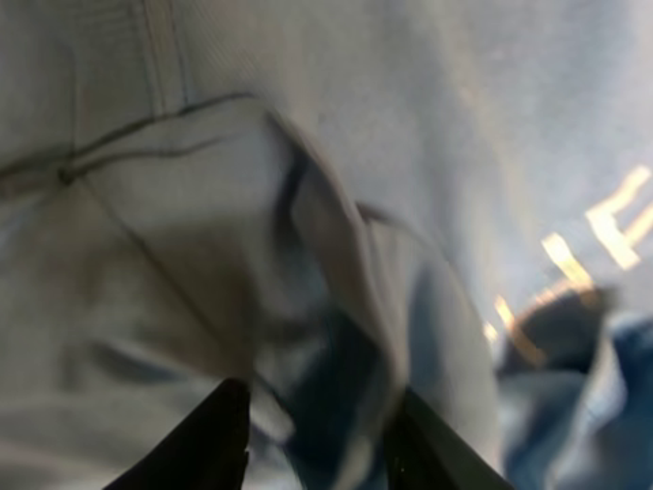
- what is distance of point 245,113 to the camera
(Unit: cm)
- It's about 9.3cm away.
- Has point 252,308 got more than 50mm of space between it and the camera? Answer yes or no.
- yes
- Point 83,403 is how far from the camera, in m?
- About 0.104m.
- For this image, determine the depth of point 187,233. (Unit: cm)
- It's about 9.7cm away.
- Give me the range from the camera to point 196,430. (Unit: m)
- Maybe 0.068m.
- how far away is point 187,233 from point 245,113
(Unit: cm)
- I get 2.9cm.
